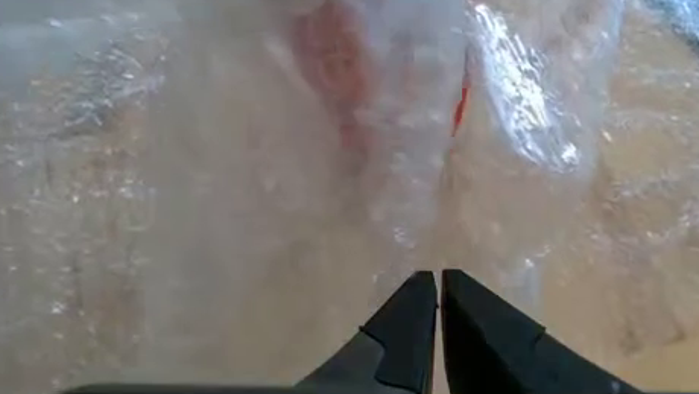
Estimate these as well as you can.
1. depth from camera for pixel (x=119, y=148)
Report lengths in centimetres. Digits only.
23.3
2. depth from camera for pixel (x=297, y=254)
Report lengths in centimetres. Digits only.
18.6
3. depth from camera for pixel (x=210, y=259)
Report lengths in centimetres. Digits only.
19.0
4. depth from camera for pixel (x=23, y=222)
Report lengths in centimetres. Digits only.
21.4
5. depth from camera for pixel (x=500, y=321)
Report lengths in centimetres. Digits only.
7.6
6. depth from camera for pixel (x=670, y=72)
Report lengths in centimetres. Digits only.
26.0
